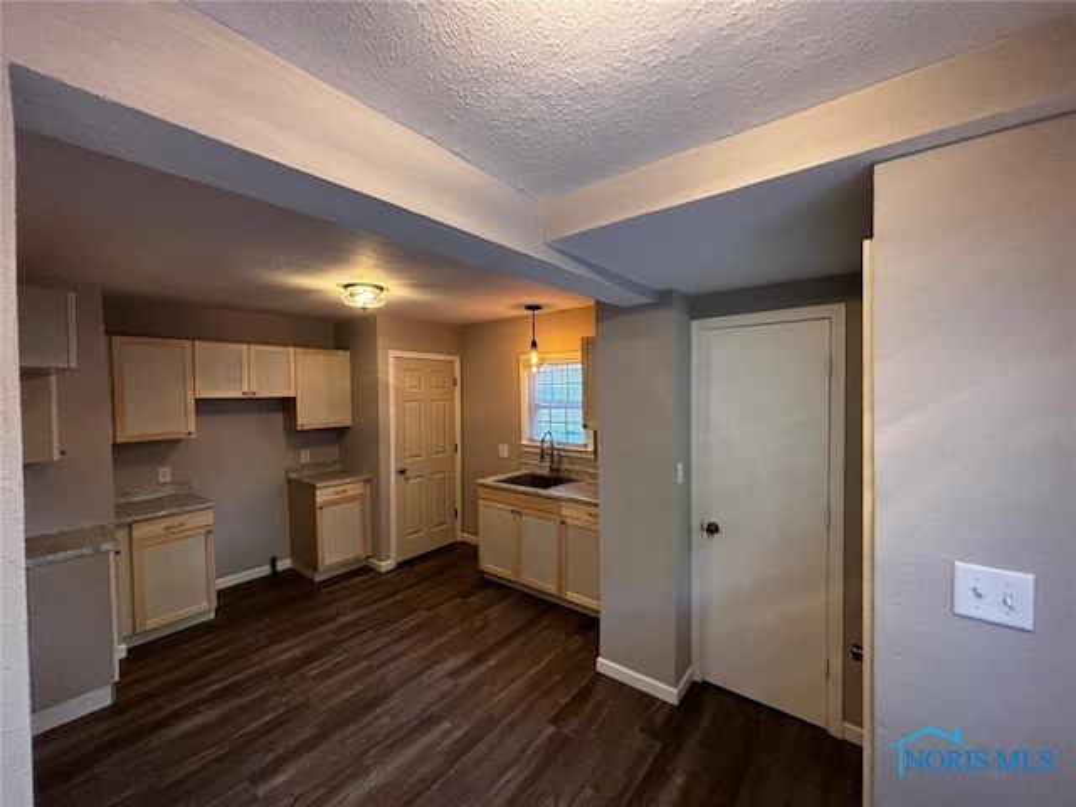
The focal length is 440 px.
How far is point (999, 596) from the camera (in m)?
0.984
